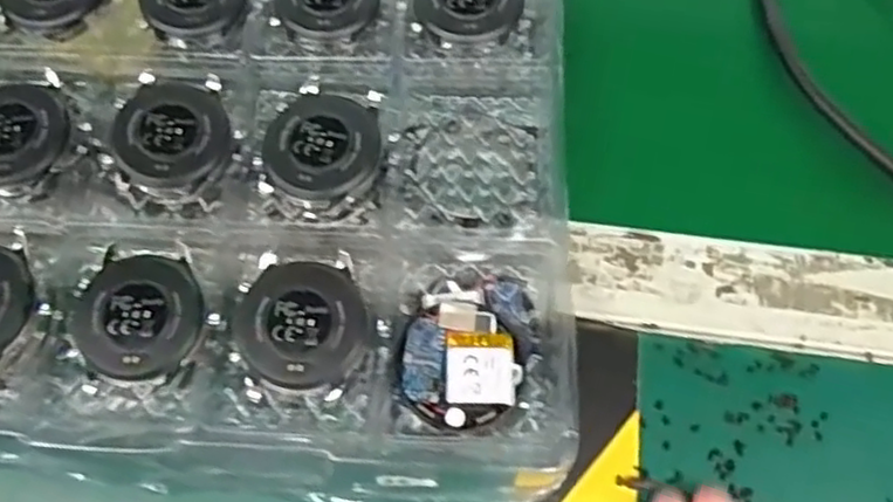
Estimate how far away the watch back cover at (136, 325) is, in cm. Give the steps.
Edge pixels: (70, 318), (204, 317)
True span ≈ 4.6 cm
Span in pixels = √((204 − 70)² + (318 − 317)²) = 134 px
Focal length ≈ 770 px
Distance = focal length × true span / span in pixels = 770 × 4.6 / 134 = 26.4 cm
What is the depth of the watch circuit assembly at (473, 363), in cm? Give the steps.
Edge pixels: (454, 279), (454, 432)
True span ≈ 5.1 cm
Span in pixels = 432 − 279 = 153 px
Distance = focal length × true span / span in pixels = 770 × 5.1 / 153 = 25.7 cm
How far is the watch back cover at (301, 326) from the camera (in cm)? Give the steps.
Edge pixels: (232, 326), (370, 326)
True span ≈ 4.7 cm
Span in pixels = 370 − 232 = 138 px
Distance = focal length × true span / span in pixels = 770 × 4.7 / 138 = 26.2 cm
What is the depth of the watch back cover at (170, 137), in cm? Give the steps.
Edge pixels: (109, 137), (233, 138)
True span ≈ 4.7 cm
Span in pixels = √((233 − 109)² + (138 − 137)²) = 124 px
Distance = focal length × true span / span in pixels = 770 × 4.7 / 124 = 29.2 cm
